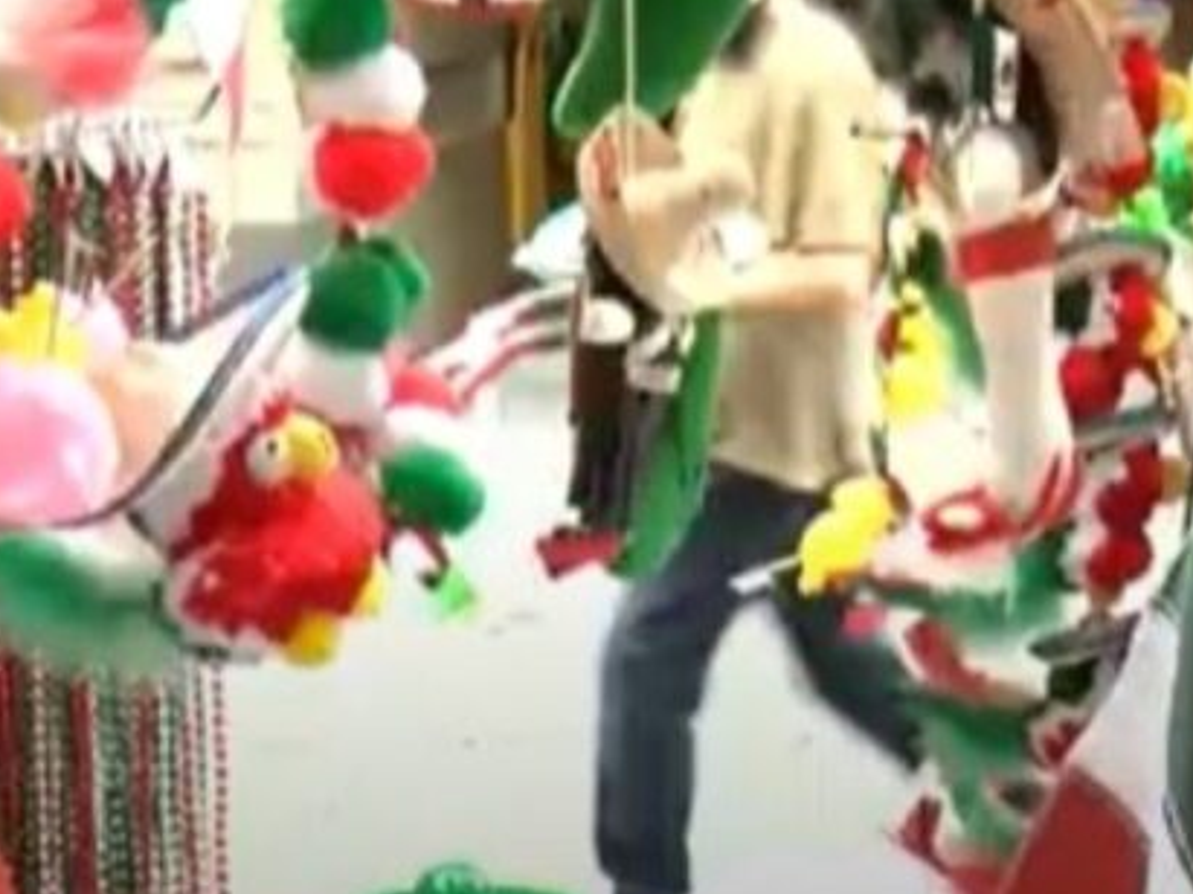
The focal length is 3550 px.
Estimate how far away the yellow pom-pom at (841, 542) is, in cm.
162.3
